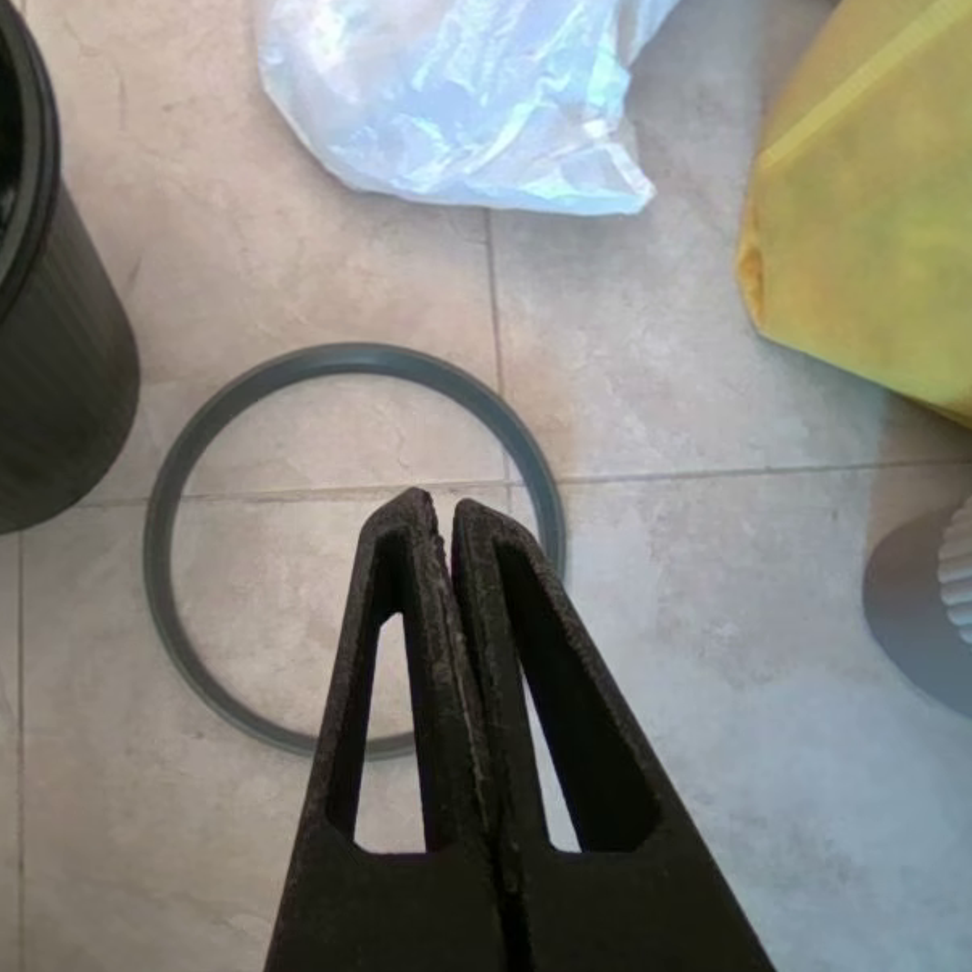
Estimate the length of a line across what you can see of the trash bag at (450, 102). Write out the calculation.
True span: about 20.7 cm
Edge pixels: (274, 102), (623, 102)
Span in the image = 623 - 274 = 349 px
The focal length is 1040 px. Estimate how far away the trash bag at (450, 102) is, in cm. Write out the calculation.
Depth = focal length * true span / span in the image = 1040 * 20.7 / 349 = 61.7 cm
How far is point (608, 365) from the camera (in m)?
0.643
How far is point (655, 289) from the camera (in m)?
0.648
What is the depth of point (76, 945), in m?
0.606
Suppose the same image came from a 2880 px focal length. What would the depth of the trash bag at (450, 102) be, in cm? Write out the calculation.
Depth = focal length * true span / span in the image = 2880 * 20.7 / 349 = 170.8 cm
